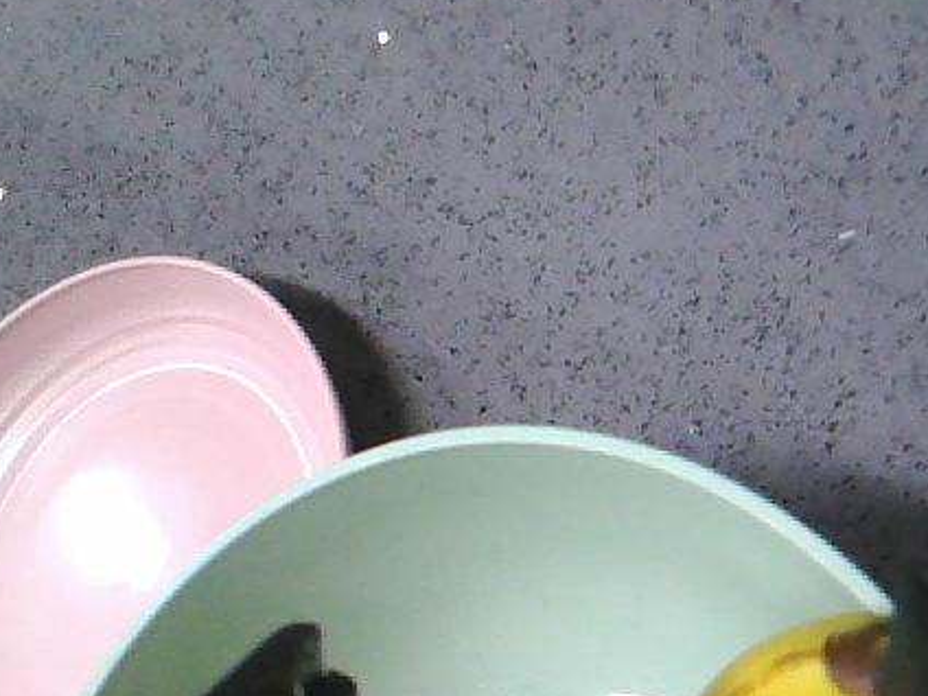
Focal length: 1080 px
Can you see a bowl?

Yes.

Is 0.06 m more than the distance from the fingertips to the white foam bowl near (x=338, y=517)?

Can't see any white foam bowl.

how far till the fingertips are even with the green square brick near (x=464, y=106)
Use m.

No green square brick in this image.

